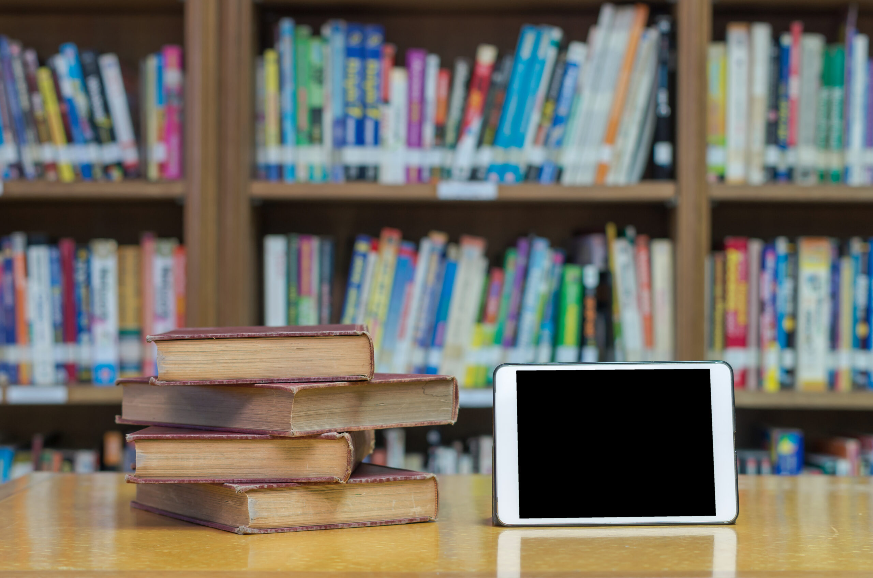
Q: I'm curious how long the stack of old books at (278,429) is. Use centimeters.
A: 28.9 centimetres.
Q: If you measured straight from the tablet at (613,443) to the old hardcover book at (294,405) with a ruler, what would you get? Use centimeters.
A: 27.9 centimetres.
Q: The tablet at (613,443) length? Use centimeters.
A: 20.7 centimetres.
